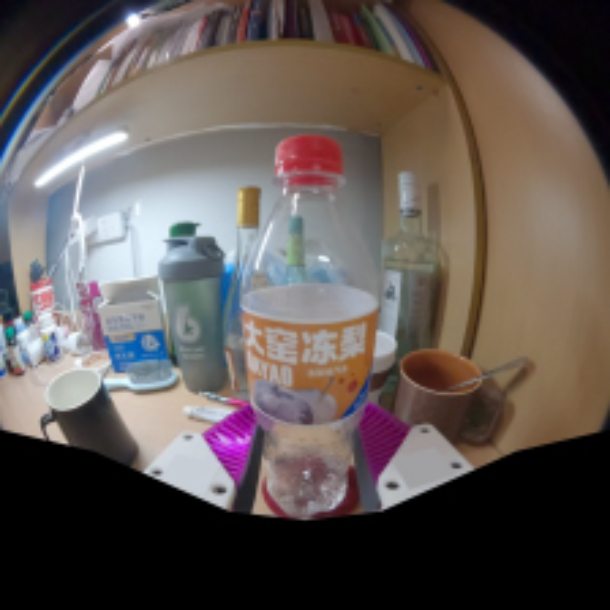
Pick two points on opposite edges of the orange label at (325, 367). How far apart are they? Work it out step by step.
Actual span ≈ 5.0 cm
Opposite edges: (249, 367), (371, 367)
Span in the image = 371 - 249 = 122 px
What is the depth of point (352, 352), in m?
0.084
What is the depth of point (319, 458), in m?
0.100
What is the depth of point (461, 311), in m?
0.265
